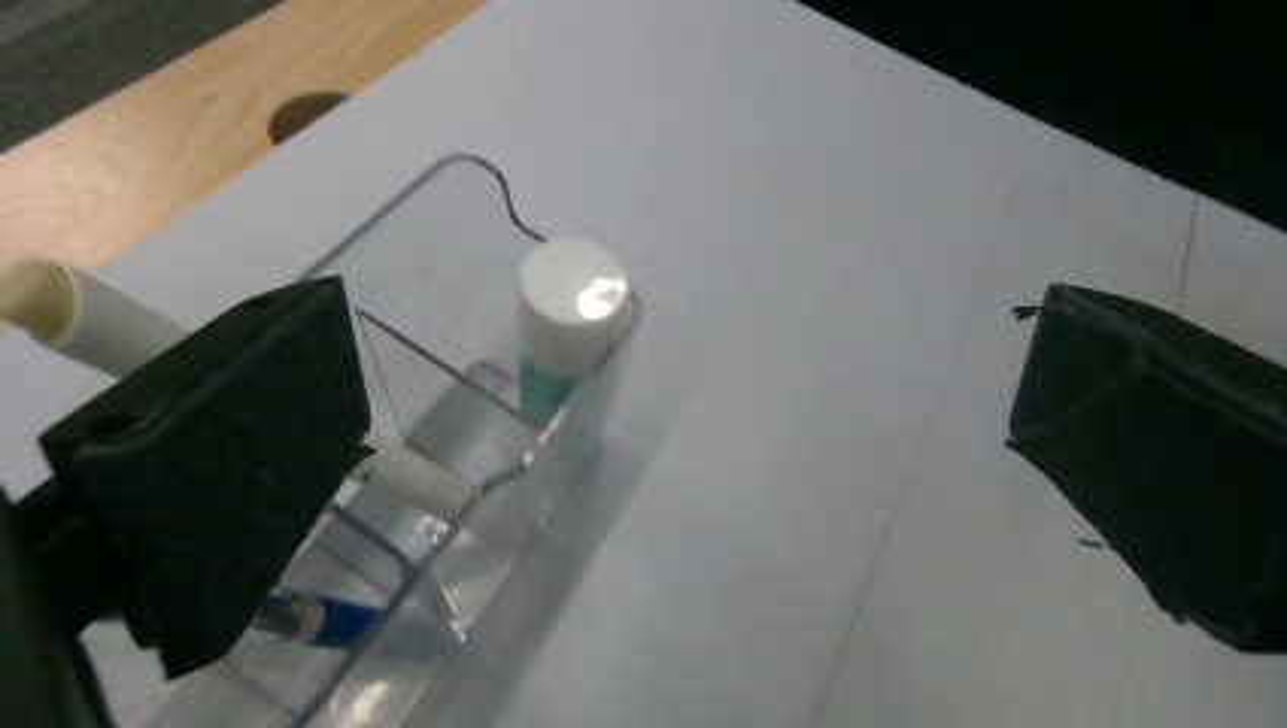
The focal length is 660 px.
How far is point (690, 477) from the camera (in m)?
0.241
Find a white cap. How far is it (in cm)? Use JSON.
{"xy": [575, 295], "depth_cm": 15.6}
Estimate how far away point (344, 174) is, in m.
0.286
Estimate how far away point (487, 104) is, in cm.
32.2
